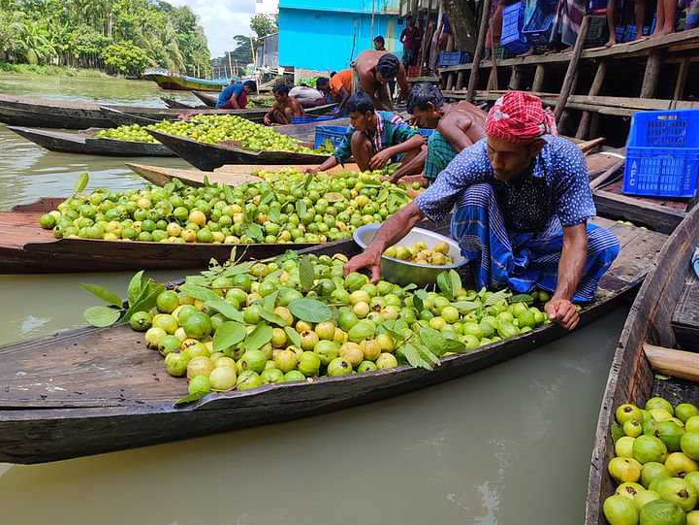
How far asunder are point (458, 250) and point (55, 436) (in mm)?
2619

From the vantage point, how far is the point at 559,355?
3002mm

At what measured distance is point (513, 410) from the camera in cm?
254

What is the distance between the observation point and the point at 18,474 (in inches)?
77.2

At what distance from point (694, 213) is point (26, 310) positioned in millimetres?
4951

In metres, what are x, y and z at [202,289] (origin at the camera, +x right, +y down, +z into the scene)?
(-0.72, 0.13, 2.34)

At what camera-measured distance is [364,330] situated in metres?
2.23

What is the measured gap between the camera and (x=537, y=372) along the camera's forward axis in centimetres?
285

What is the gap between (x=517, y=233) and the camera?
306 centimetres

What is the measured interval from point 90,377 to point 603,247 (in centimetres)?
271

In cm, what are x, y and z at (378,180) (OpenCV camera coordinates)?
(28, -80, 472)

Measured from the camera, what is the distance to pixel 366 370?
2.12 m

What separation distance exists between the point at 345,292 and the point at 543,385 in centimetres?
126

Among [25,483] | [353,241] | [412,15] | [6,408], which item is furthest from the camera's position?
[412,15]

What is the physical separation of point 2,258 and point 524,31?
23.7ft

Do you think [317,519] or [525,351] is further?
[525,351]

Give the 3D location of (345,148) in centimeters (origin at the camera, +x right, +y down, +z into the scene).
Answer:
(-5, -132, 559)

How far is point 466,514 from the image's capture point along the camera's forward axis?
1930 mm

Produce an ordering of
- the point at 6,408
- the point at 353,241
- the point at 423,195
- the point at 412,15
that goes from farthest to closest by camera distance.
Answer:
the point at 412,15, the point at 353,241, the point at 423,195, the point at 6,408

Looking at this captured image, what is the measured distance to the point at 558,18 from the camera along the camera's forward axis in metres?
6.77

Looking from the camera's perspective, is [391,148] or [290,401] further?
[391,148]

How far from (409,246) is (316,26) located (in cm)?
2414

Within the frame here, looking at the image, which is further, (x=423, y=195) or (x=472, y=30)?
(x=472, y=30)
